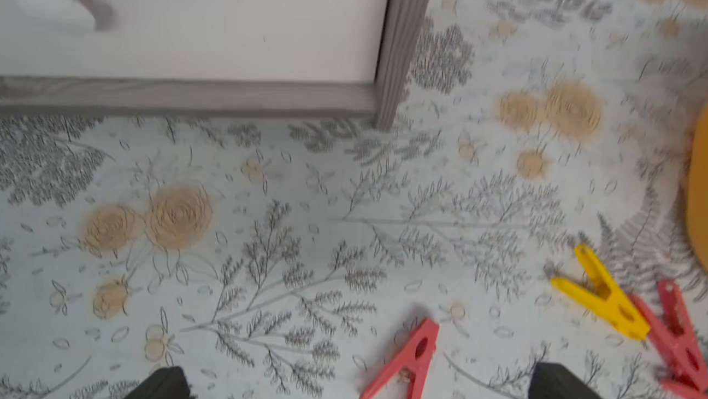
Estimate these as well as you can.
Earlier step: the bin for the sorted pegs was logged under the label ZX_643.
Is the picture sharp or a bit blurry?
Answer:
The picture is a bit soft and blurry.
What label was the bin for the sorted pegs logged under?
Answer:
The bin was logged under the label ZX_643.
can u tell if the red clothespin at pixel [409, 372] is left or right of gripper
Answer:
right
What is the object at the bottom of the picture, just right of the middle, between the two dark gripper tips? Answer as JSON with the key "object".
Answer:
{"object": "clothespin"}
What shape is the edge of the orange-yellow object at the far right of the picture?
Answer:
Curved and rounded
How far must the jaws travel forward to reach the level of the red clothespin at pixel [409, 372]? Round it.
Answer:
around 3 in
